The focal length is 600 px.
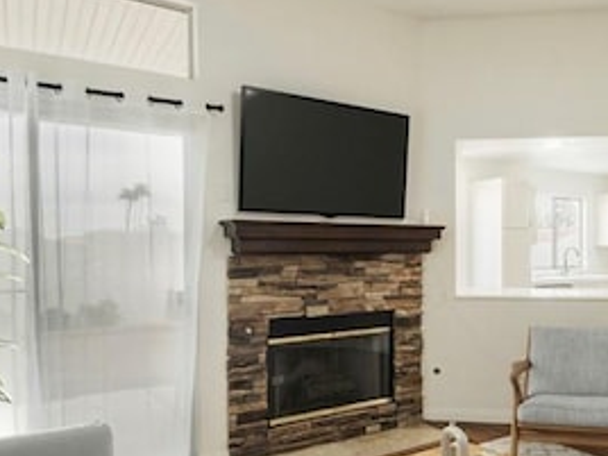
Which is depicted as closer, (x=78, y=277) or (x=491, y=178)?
(x=78, y=277)

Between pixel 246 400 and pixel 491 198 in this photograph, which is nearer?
pixel 246 400

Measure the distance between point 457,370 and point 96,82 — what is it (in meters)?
2.99

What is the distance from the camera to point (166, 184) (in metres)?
3.65

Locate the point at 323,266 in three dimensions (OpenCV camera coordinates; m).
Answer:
(0.16, 0.26, 4.09)

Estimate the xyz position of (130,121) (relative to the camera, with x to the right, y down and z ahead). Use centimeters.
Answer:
(-87, -56, 356)

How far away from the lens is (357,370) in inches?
167

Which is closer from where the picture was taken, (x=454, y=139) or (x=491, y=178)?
(x=454, y=139)

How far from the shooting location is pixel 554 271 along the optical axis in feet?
22.8

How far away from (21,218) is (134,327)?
0.76 m

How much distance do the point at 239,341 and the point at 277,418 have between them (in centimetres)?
58

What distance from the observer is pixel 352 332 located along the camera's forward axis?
4188 mm

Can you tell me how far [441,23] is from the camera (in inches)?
176

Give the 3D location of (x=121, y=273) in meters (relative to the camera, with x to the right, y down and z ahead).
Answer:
(-0.92, 0.25, 3.52)

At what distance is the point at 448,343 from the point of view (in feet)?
14.4

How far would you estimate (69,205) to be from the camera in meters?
3.43

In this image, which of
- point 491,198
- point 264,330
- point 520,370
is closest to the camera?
point 520,370

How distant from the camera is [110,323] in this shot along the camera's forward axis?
348 centimetres

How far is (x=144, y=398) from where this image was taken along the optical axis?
3.55 metres

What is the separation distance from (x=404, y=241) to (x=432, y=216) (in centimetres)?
36

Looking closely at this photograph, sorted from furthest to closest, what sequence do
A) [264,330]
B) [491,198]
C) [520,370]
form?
[491,198], [264,330], [520,370]

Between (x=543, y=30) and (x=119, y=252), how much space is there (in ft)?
10.6

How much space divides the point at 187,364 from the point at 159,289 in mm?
454
